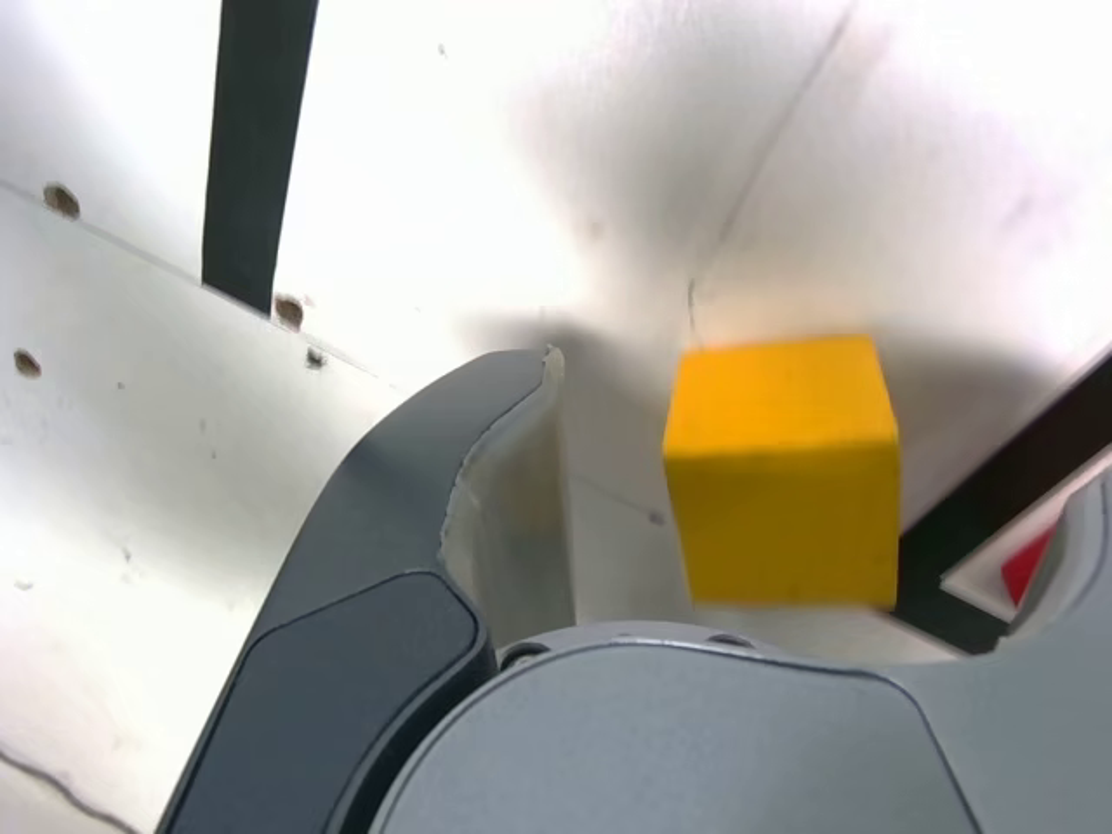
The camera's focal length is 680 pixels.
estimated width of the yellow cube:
3.9 cm.
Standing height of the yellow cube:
4.3 cm.
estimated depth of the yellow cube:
11.7 cm.
